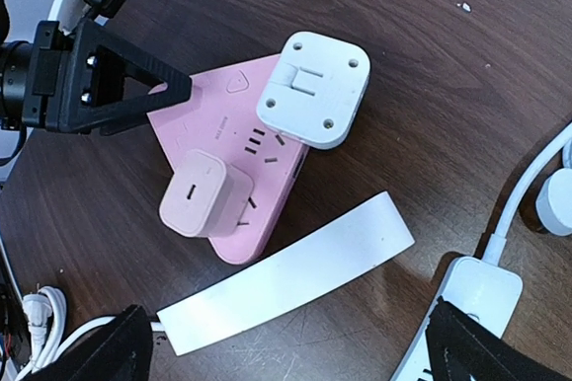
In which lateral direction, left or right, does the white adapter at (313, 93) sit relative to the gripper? right
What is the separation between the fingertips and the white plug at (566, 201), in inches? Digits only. 6
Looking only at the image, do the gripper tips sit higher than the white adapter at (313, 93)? no
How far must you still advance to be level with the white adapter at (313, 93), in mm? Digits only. 118
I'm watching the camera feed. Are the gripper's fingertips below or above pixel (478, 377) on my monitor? above
